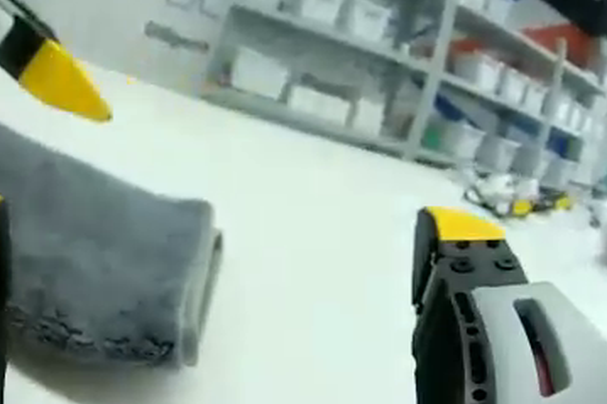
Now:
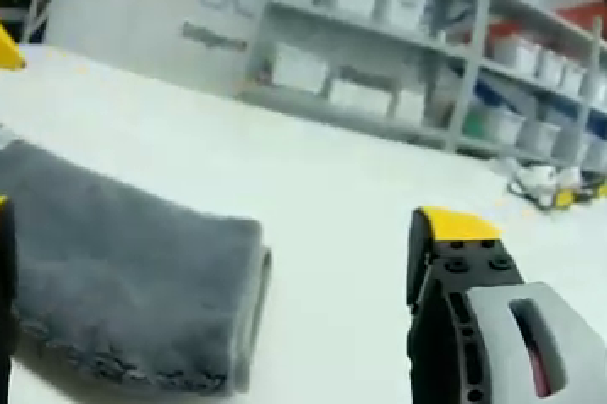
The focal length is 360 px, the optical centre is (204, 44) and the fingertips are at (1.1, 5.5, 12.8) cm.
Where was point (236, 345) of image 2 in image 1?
[184, 314]
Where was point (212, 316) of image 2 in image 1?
[161, 287]
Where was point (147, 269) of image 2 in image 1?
[98, 241]
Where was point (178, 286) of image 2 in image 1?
[129, 258]
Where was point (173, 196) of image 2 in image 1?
[129, 178]
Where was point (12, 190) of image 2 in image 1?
out of view
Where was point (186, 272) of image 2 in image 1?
[138, 246]
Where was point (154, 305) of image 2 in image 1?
[103, 274]
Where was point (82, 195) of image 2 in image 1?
[36, 169]
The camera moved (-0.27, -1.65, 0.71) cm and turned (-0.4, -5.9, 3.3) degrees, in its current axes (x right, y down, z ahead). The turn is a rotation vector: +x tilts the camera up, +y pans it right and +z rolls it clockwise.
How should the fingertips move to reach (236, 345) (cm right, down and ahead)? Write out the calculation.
Same point in image 1: (184, 314)
Lens distortion: too large to triangulate
Depth by eye ≈ 11.1 cm
Right of the camera ≈ 1.3 cm
Down from the camera ≈ 12.6 cm
Offset = (right, down, depth) - fingertips = (1.3, 12.6, 11.1) - (1.1, 5.5, 12.8) = (0.2, 7.1, -1.7) cm
If I closed now, would that point be between the fingertips? no
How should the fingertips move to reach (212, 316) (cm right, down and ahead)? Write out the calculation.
Same point in image 1: (161, 287)
Lens distortion: too large to triangulate
Depth by eye ≈ 13.6 cm
Right of the camera ≈ 0.3 cm
Down from the camera ≈ 13.0 cm
Offset = (right, down, depth) - fingertips = (0.3, 13.0, 13.6) - (1.1, 5.5, 12.8) = (-0.8, 7.5, 0.8) cm
If I closed now, would that point be between the fingertips? no
